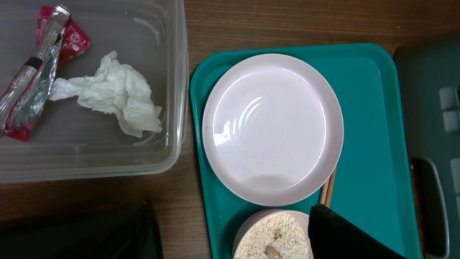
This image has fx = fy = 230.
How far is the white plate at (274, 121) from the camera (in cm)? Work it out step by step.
Actual span ≈ 18.5 cm
Edge pixels: (273, 54), (273, 205)
Apparent span = 205 - 54 = 151 px
Distance from the camera = focal length × actual span / apparent span = 230 × 18.5 / 151 = 28.2 cm
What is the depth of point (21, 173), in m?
0.231
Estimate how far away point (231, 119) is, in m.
0.288
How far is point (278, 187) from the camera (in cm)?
29.8
